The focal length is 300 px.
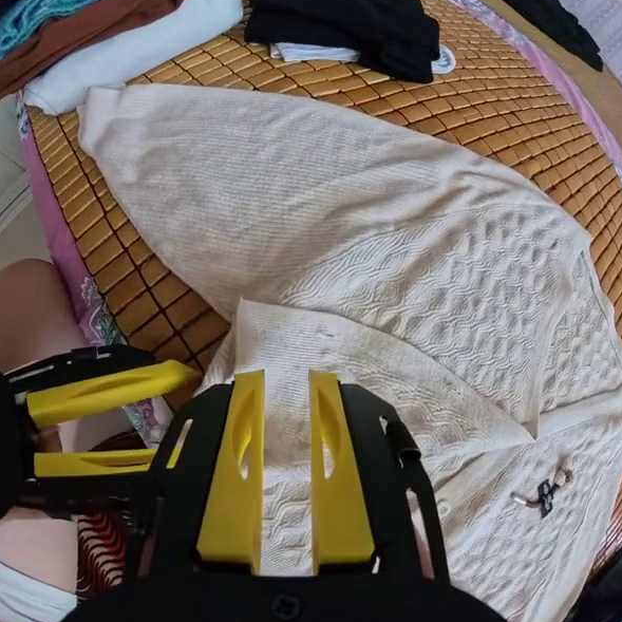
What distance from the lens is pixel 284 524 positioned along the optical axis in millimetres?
192

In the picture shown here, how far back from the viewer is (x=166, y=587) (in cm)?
3.4

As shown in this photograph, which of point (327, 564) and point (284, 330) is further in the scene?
point (284, 330)

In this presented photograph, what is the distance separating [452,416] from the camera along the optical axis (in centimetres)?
21.5

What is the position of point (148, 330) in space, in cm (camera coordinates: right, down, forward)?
(-12.9, 1.1, 21.5)

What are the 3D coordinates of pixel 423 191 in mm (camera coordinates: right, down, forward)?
(104, -113, 259)

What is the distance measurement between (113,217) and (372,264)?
9.08 inches

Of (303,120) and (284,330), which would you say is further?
(303,120)

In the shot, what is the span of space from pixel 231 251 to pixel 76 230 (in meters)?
0.162

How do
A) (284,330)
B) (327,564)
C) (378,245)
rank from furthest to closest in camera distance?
(378,245), (284,330), (327,564)

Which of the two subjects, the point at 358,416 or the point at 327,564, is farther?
the point at 358,416

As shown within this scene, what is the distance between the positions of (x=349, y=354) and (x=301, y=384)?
0.144 ft

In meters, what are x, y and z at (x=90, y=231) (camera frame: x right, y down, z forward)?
(-0.200, -0.084, 0.227)

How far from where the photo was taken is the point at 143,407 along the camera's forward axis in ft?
0.708

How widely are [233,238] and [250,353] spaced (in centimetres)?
10.0

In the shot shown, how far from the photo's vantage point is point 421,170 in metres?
0.264

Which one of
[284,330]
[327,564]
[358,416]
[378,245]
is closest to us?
[327,564]

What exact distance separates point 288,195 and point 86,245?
0.188 m

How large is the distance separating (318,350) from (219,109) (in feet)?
0.830

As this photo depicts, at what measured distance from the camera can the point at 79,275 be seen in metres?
0.226

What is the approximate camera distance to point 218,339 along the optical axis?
0.720 ft

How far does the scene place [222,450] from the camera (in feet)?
0.243

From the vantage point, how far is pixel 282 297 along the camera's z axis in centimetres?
20.6
